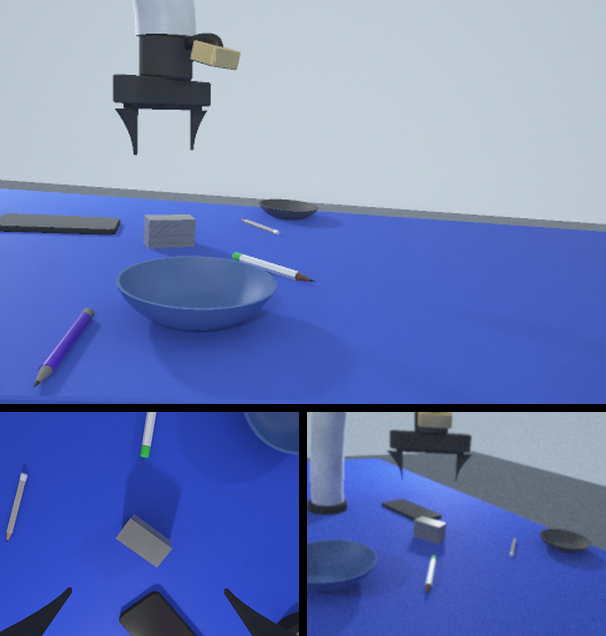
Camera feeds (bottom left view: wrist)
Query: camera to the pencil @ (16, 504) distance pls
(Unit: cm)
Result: Around 23.1 centimetres.
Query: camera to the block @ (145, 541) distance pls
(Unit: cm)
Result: Around 20.4 centimetres.
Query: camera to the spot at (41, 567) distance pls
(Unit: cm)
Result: Around 25.4 centimetres.
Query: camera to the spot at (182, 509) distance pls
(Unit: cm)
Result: Around 23.3 centimetres.
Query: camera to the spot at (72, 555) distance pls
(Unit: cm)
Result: Around 24.9 centimetres.
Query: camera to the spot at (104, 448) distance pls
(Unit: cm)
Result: Around 22.1 centimetres.
